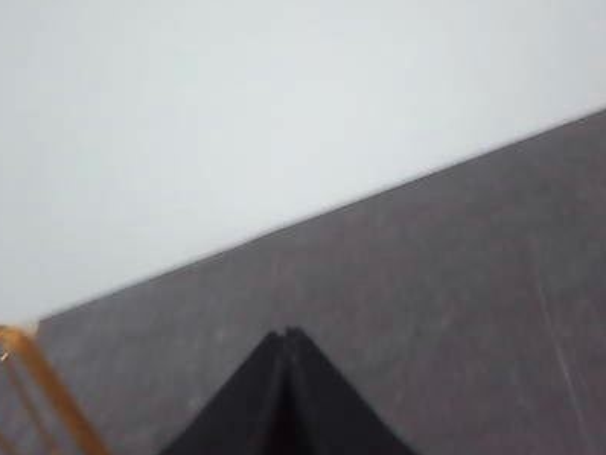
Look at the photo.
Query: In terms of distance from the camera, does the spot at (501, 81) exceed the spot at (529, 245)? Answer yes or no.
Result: yes
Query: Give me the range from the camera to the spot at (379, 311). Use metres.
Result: 0.568 metres
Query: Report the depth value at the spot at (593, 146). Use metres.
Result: 0.684 metres
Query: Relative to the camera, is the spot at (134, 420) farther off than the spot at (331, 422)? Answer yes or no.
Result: yes
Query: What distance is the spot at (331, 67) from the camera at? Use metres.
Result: 0.714 metres
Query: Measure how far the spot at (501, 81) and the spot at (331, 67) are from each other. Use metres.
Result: 0.181 metres
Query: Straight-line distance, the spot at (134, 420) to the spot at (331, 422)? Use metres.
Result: 0.510 metres
